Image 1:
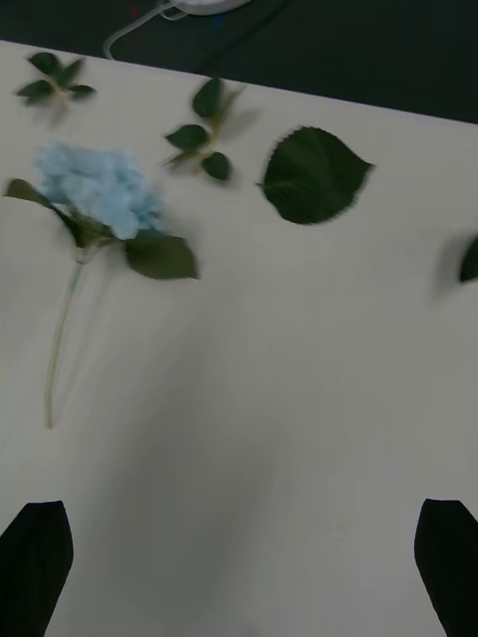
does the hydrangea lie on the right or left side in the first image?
left
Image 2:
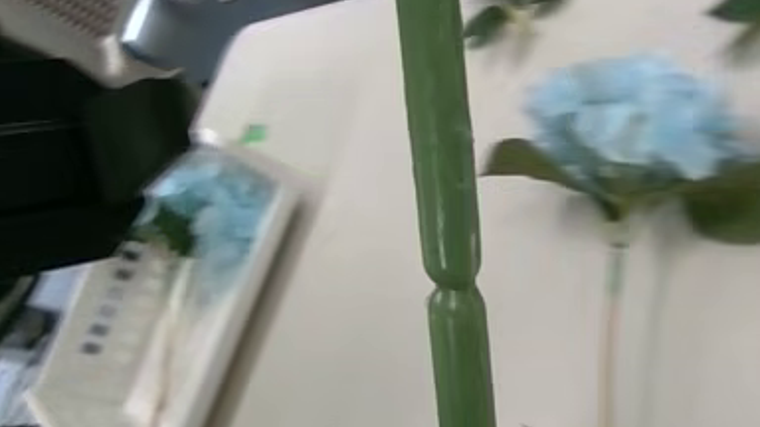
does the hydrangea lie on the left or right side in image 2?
right
